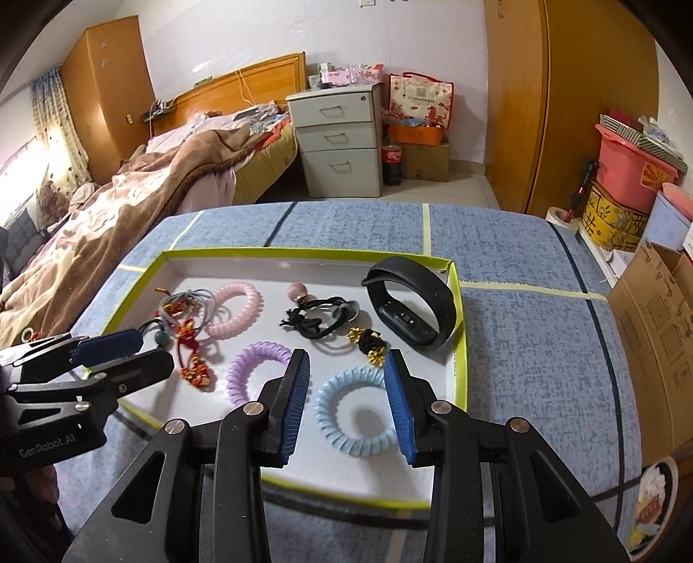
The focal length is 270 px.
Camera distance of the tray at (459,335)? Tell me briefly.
138 mm or so.

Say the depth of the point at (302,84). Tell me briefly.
Around 1192 mm.

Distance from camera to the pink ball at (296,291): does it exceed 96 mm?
yep

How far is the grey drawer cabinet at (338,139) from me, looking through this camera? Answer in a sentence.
The grey drawer cabinet at (338,139) sits about 1100 mm away.

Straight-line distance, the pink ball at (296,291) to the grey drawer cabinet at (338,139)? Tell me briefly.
About 1148 mm apart.

